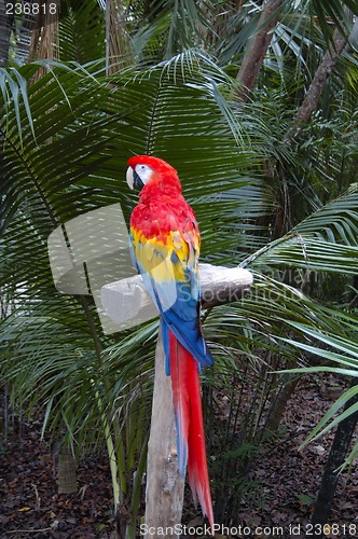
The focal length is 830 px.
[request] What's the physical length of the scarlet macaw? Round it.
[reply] approximately 0.8 m
